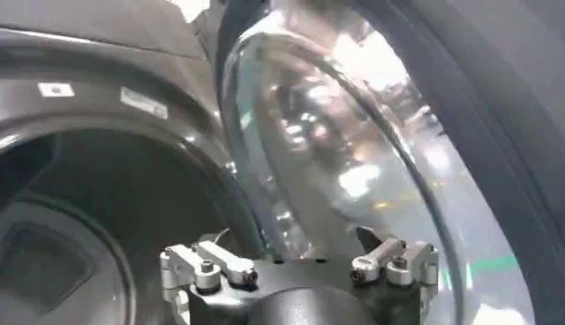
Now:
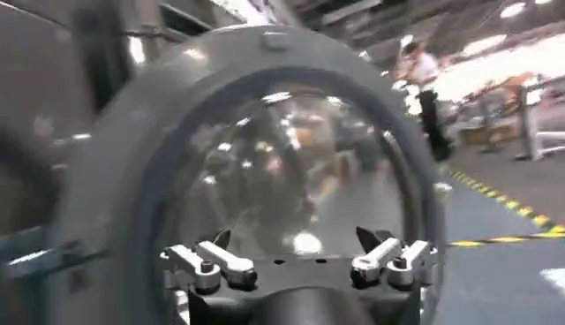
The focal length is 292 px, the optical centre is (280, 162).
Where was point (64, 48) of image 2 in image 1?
[211, 73]
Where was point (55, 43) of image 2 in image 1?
[209, 72]
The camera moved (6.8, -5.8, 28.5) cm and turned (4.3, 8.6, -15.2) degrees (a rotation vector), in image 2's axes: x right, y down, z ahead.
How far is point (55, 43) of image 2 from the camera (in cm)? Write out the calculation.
Match in image 1: (209, 72)
Lens distortion: small
Corrected for the turn = (209, 72) rotated by (-4.3, -8.6, 15.2) degrees = (188, 71)
Parallax in x = 188 − 55 = 133 px
Pixels from centre = 188 − 280 = -92 px
Depth = (focal length × move right − pixels from centre × move ahead) ÷ parallax = (292 × 6.8 − (-92) × 28.5) ÷ 133 = (1985.6 − (-2622)) ÷ 133 = 4607.6 ÷ 133 = 34.6 cm
